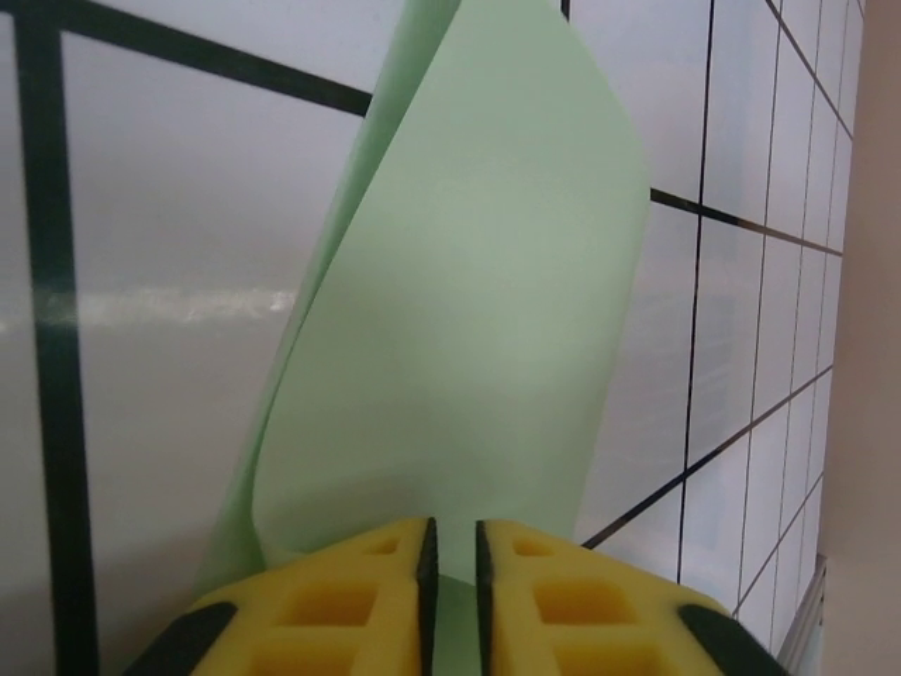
up/down move to align with the pale green paper sheet at (448, 348) (tool frame) - Up by 25mm
gripper advance needed to reach the pale green paper sheet at (448, 348) - 24mm
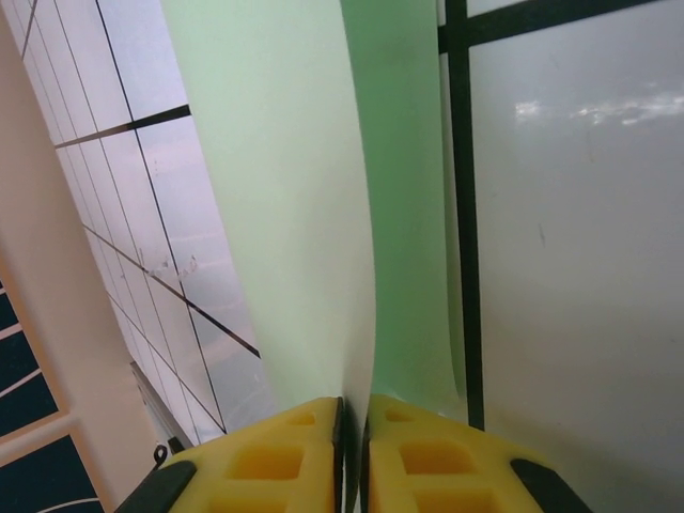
up/down move to align with the white tile at (136, 26) (tool frame) - Up by 82mm
gripper advance needed to reach the white tile at (136, 26) - 123mm
